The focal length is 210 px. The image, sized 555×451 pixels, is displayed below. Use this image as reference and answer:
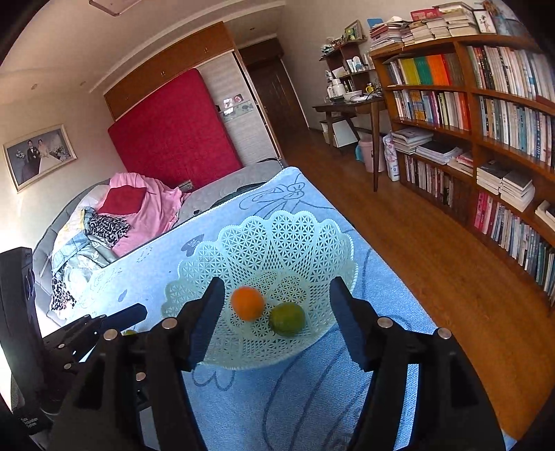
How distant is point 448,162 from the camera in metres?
0.98

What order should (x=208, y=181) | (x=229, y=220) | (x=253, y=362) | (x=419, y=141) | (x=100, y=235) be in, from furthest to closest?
(x=208, y=181)
(x=419, y=141)
(x=100, y=235)
(x=229, y=220)
(x=253, y=362)

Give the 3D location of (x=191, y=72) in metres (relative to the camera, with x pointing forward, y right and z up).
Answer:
(2.253, -1.188, 2.150)

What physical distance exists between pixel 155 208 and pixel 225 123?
193.9cm

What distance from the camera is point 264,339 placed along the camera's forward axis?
197mm

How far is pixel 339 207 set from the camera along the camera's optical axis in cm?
167.5

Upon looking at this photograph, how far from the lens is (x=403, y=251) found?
41.72 inches

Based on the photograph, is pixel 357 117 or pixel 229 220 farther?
pixel 357 117

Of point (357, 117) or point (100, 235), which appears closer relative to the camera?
point (100, 235)

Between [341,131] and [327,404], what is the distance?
2.83 meters

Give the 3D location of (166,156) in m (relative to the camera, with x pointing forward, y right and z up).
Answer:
(2.771, -1.650, 1.029)

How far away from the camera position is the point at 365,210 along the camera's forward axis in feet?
4.93

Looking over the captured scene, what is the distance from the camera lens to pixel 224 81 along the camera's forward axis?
2.67m

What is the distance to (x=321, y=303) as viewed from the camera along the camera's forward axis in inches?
8.08

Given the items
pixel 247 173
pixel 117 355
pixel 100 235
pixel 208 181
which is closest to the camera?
pixel 117 355

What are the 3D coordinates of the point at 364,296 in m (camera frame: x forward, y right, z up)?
(0.200, 0.091, -0.073)

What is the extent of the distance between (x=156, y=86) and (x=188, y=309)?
3.77m

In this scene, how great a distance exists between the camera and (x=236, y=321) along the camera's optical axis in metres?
0.23

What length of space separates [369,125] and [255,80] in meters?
3.64

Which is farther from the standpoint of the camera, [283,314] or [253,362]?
[283,314]

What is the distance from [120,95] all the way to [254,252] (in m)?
4.07

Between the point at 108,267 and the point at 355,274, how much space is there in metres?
0.76

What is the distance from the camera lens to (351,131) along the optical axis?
2.49m
